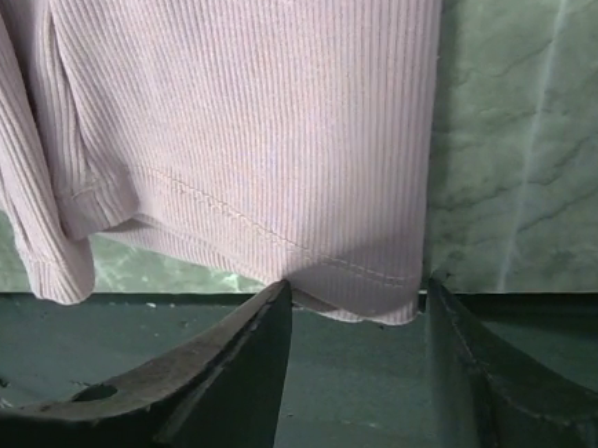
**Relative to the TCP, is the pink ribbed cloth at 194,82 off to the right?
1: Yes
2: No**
2

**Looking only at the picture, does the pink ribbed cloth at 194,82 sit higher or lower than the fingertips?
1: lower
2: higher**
2

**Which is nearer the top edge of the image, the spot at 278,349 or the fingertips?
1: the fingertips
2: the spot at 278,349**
1

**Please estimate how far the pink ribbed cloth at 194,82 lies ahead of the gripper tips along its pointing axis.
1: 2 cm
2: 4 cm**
1

